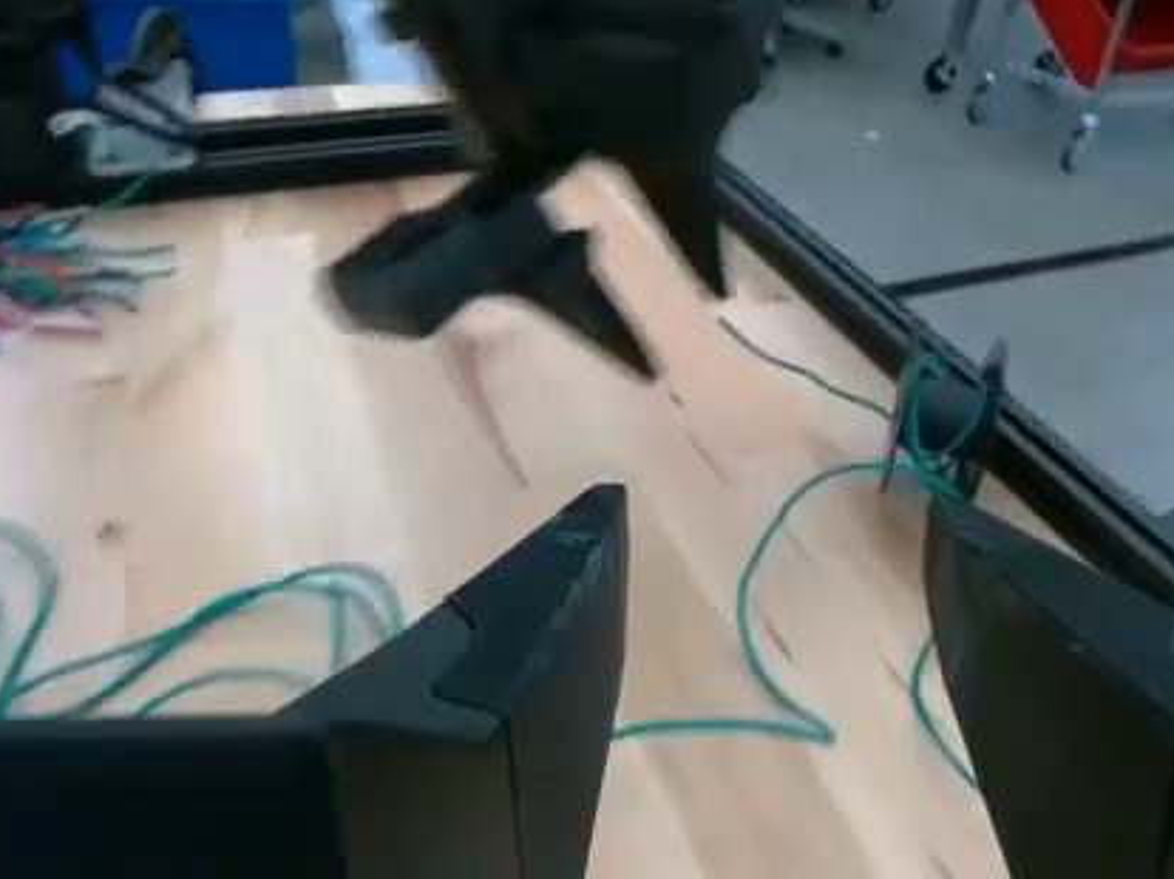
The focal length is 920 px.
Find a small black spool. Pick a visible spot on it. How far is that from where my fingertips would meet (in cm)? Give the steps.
Where the fingertips would meet: at (785, 529), depth: about 10.9 cm
Small black spool: at (959, 406), depth: about 36.6 cm
Ahead = object depth - fingertip depth = 36.6 - 10.9 = 25.7 cm
Right of the fingertips: about 9.5 cm
Down from the fingertips: about -0.5 cm
Straight-line distance = sqrt(ahead^2 + right^2 + down^2) = sqrt(25.7^2 + 9.5^2 + (-0.5)^2) = 27.4 cm
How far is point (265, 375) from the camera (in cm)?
39.5
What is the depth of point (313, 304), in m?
0.444
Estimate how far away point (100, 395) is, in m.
0.374
